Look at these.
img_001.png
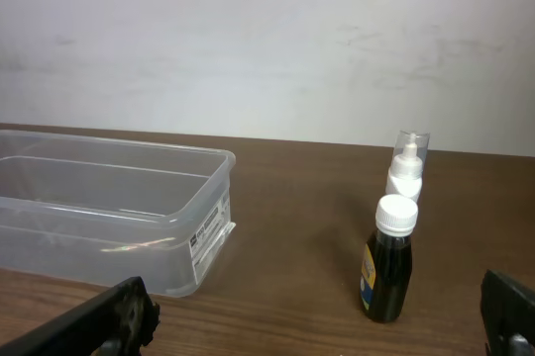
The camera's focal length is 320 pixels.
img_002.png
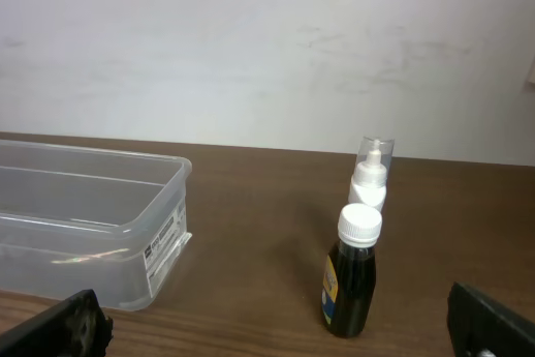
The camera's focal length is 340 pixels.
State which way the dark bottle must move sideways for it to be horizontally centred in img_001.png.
left
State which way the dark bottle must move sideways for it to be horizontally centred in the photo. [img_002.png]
left
